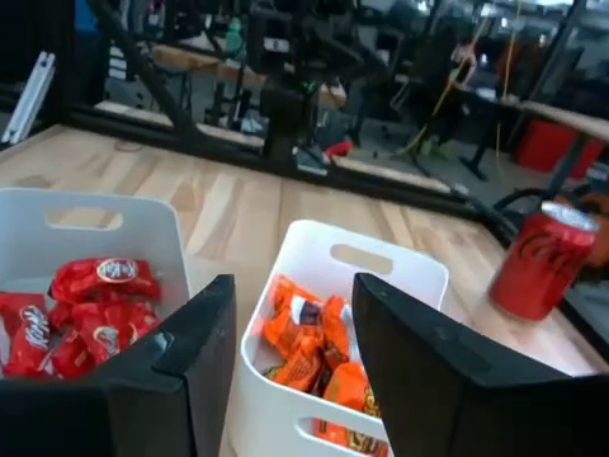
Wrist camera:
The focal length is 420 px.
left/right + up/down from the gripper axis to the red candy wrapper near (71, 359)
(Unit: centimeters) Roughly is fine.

Left: 13 cm, down: 11 cm

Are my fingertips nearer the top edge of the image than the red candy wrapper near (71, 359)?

Yes

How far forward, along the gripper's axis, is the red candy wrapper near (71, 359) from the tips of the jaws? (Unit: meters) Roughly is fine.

About 0.11 m

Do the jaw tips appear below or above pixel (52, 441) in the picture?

Above

